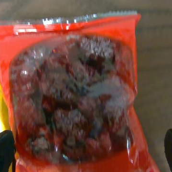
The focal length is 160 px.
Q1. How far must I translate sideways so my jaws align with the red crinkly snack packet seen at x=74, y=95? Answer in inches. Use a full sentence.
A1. Centering the tool tip on the red crinkly snack packet seen at x=74, y=95 calls for a sideways translation of 0.3 inches to the left.

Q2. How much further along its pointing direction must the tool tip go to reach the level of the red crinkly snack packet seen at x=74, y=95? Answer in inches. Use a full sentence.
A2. The along-axis distance from the fingertips to the red crinkly snack packet seen at x=74, y=95 works out to 0.5 inches.

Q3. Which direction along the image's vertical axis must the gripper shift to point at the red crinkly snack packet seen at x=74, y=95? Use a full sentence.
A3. Aiming the end effector at the red crinkly snack packet seen at x=74, y=95 requires, in the camera image, a move up.

